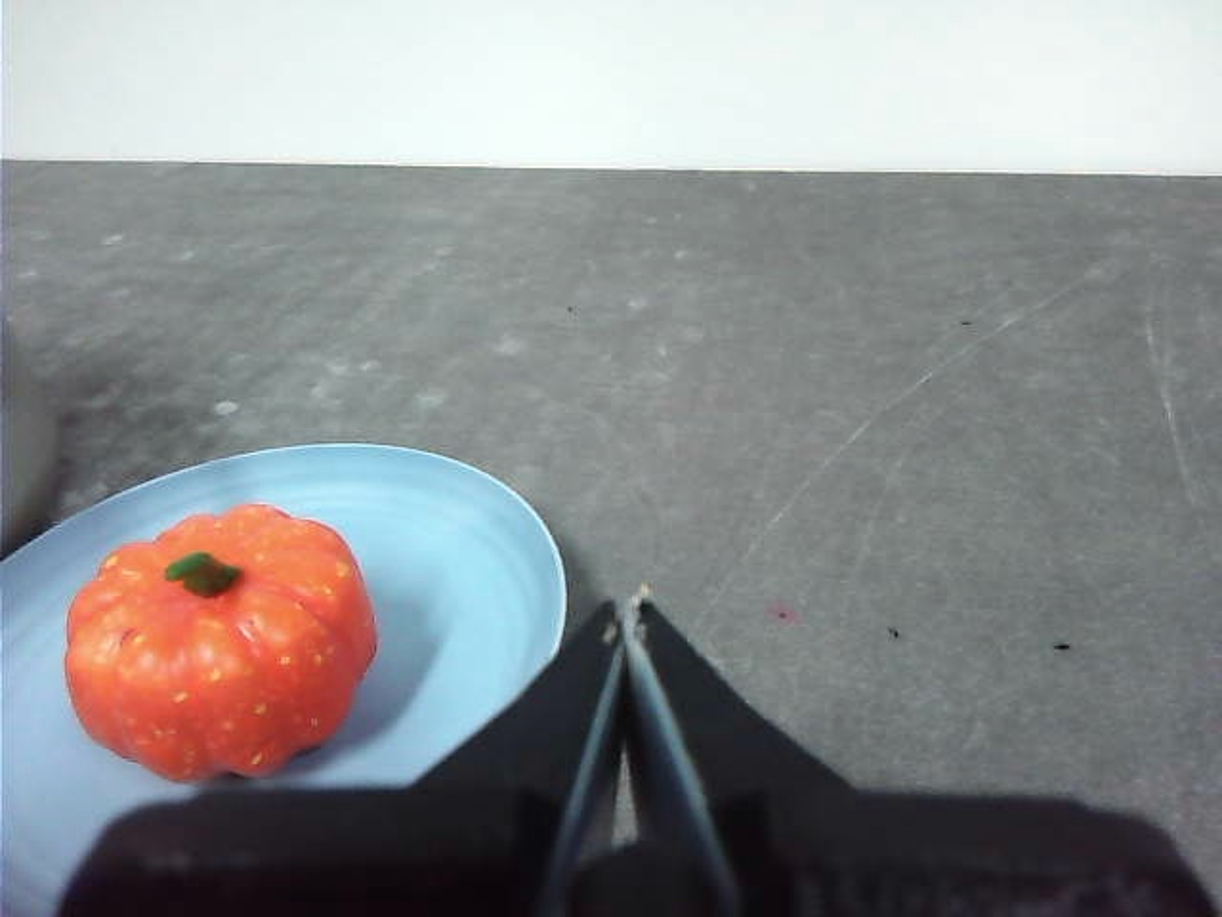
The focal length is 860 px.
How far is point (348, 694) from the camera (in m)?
0.25
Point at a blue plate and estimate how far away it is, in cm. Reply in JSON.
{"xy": [461, 562], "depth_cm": 31.9}
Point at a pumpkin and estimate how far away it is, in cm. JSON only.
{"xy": [222, 635], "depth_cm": 22.4}
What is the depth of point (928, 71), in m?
0.67
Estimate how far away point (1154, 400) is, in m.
0.40
